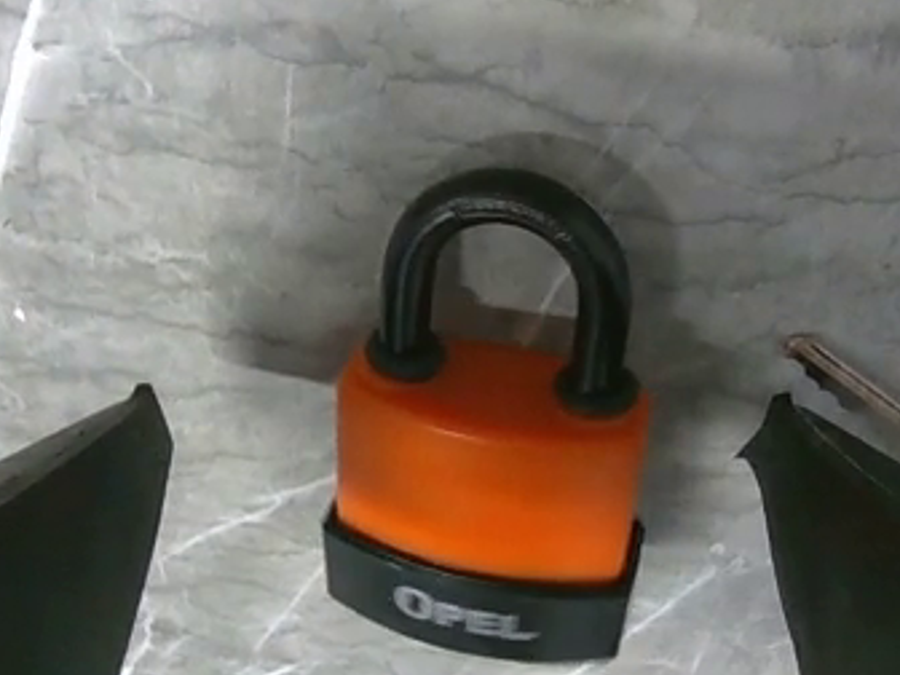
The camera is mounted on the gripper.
Before I do anything, I need to know how wide the orange padlock near column 480, row 531 is. Report lengths in millimeters.
~41 millimetres.
Estimate the camera's range to the orange padlock near column 480, row 531. Report lengths in millimeters.
~142 millimetres.
How far is the black shackle near column 491, row 196 from where the picture was taken in millimeters?
~129 millimetres.
